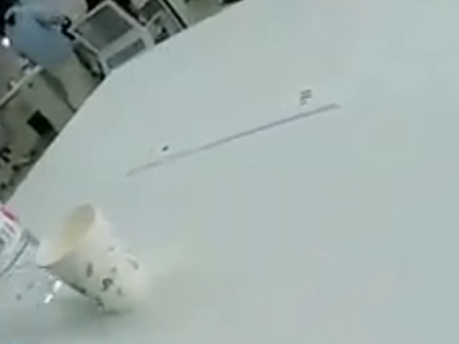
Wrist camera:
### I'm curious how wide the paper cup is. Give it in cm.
5.4 centimetres

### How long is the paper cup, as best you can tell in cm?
9.2 centimetres

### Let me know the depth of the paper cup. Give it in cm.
33.3 centimetres

